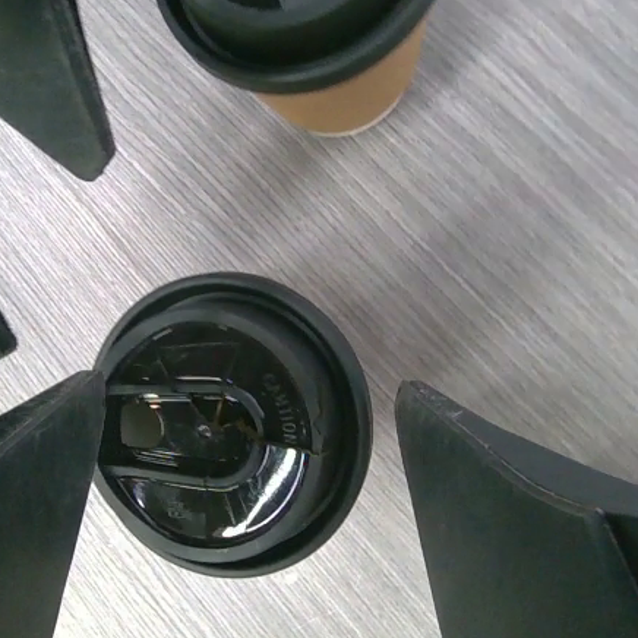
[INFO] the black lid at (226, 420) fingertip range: 1 cm
